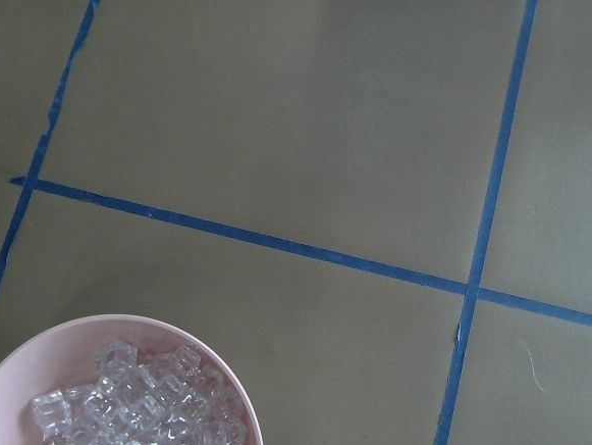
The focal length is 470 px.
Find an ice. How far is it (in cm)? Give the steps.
Location: (51, 407)
Endpoints: (45, 394), (59, 433)
Size in the image = sqrt((59 - 45)^2 + (433 - 394)^2) = 41 px
Physical size: about 3.1 cm
Depth = focal length * physical size / size in the image = 470 * 3.1 / 41 = 35.5 cm
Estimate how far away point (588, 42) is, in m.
0.44
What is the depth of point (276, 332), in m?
0.40
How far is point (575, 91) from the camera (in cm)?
43.1
